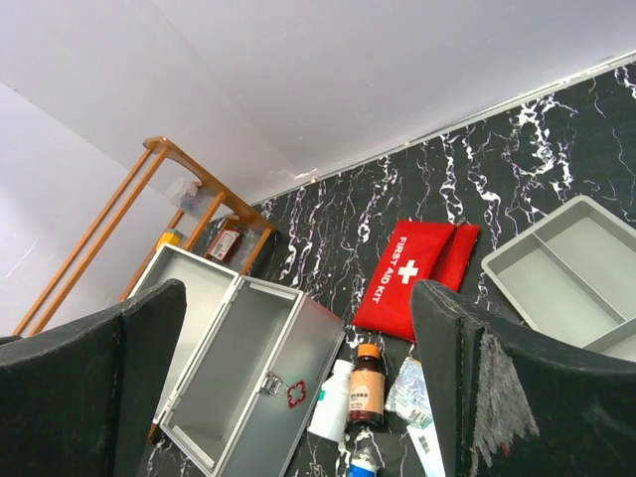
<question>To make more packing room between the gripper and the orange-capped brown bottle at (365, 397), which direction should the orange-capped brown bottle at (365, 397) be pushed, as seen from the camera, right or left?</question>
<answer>right</answer>
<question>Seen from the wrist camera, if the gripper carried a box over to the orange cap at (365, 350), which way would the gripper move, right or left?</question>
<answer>right</answer>
